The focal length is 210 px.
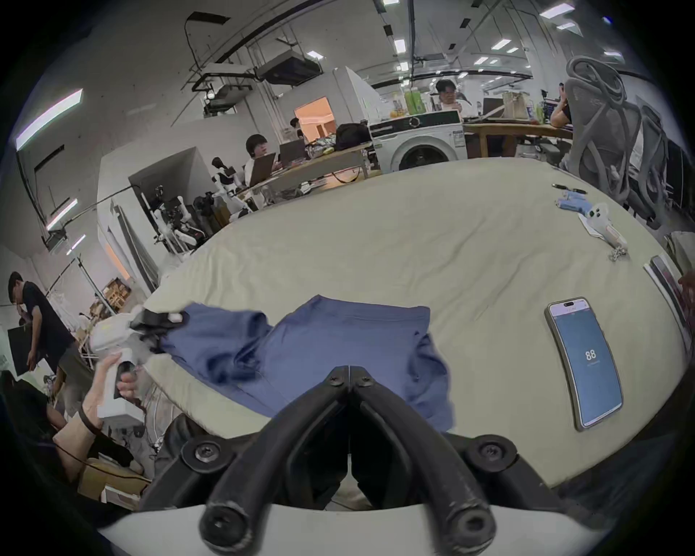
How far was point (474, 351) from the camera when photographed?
0.18m

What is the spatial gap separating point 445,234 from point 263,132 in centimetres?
666.8

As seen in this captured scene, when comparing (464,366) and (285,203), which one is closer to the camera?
(464,366)

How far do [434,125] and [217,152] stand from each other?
5.35 meters

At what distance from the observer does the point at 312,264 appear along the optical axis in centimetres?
42.0

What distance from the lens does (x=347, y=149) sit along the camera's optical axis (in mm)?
1051

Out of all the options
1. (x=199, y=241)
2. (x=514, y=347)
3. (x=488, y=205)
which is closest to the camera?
(x=514, y=347)

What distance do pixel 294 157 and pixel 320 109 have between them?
17.229 feet

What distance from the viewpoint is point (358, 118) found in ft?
15.41

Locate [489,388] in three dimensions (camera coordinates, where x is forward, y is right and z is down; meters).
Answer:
(0.142, 0.131, 0.102)

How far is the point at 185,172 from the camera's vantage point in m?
3.80

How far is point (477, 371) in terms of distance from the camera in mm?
160

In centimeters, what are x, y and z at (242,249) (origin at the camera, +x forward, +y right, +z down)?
(67.5, -37.8, -10.2)

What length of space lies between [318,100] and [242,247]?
647.0cm

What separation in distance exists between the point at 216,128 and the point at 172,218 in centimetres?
345.6

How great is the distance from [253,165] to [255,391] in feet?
4.60

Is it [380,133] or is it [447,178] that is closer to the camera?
[447,178]

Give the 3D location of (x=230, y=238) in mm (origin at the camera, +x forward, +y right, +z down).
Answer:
(918, -591, -200)

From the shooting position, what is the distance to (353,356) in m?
0.20

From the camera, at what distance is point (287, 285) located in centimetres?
38.6

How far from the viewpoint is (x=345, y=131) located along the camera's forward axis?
108.6 centimetres

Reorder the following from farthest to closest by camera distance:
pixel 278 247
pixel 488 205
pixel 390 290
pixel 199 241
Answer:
pixel 199 241 > pixel 278 247 > pixel 488 205 > pixel 390 290

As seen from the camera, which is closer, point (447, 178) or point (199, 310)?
point (199, 310)
